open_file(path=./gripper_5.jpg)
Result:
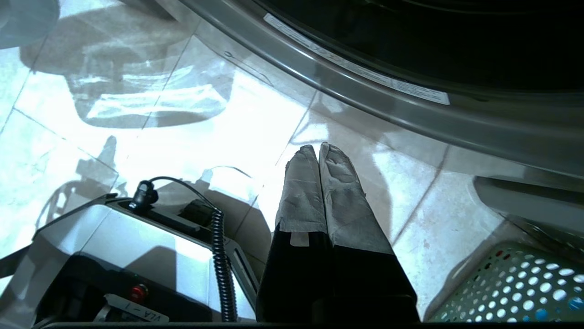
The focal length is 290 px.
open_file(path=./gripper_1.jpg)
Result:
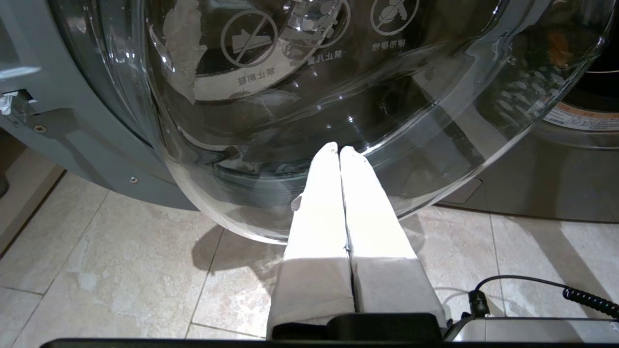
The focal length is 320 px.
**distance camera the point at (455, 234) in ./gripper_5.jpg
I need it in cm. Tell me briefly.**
70.2 cm.

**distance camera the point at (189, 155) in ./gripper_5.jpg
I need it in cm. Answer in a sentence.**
The camera is 73.7 cm from the point at (189, 155) in ./gripper_5.jpg.

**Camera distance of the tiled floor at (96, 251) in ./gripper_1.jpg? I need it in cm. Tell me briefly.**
About 80.1 cm.

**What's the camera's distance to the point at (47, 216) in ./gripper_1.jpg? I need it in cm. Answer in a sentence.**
The depth is 84.9 cm.

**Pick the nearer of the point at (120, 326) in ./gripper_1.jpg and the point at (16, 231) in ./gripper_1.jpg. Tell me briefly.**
The point at (120, 326) in ./gripper_1.jpg, by the look of it.

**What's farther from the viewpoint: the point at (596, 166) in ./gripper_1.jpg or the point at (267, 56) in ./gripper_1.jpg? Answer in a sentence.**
The point at (596, 166) in ./gripper_1.jpg is deeper.

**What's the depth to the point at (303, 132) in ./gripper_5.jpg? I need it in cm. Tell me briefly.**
73.0 cm, roughly.

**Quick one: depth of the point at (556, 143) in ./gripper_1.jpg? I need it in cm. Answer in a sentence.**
It's roughly 59.7 cm from the lens.

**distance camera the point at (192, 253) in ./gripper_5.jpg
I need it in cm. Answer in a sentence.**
It's 48.4 cm away.

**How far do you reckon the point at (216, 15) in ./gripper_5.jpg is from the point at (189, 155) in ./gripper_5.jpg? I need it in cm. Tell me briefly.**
Roughly 42.9 cm in a straight line.

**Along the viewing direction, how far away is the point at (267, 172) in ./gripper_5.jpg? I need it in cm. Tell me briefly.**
Roughly 73.7 cm.

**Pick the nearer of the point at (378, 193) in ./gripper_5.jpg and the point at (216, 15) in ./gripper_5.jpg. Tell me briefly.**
The point at (216, 15) in ./gripper_5.jpg, I think.

